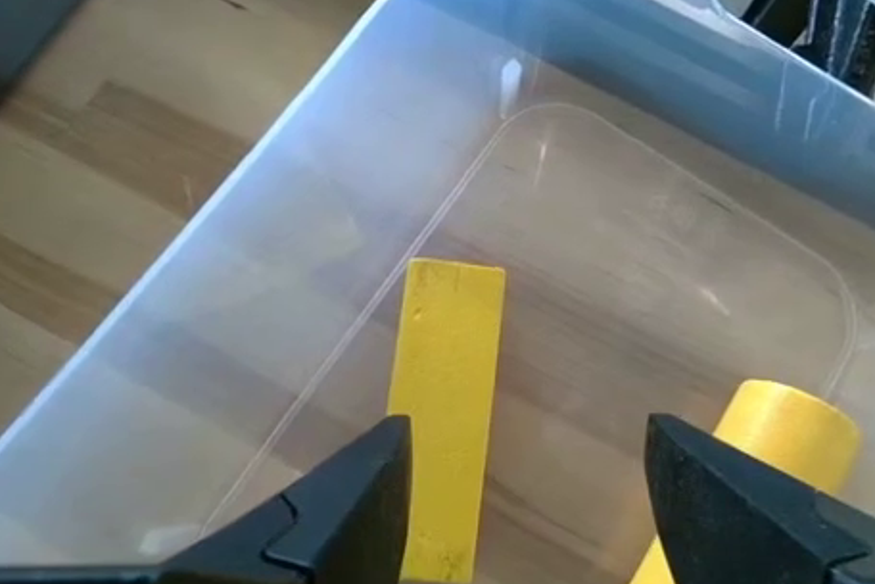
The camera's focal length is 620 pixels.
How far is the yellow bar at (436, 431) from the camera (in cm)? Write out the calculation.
Actual size ≈ 7.5 cm
Endpoints: (420, 578), (456, 263)
Size in pixels = √((456 - 420)² + (578 - 263)²) = 317 px
Distance = focal length · actual size / size in pixels = 620 · 7.5 / 317 = 14.7 cm
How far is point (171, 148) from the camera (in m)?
0.180
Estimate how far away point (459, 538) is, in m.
0.143
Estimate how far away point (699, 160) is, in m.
0.184
